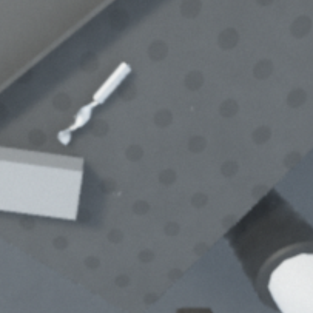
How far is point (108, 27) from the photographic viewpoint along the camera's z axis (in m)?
0.316

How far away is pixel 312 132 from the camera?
0.375 m

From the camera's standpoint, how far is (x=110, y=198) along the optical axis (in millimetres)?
367

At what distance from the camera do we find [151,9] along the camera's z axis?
0.318m

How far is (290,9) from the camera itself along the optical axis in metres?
0.336

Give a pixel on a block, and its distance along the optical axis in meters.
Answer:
(14,179), 0.311 meters
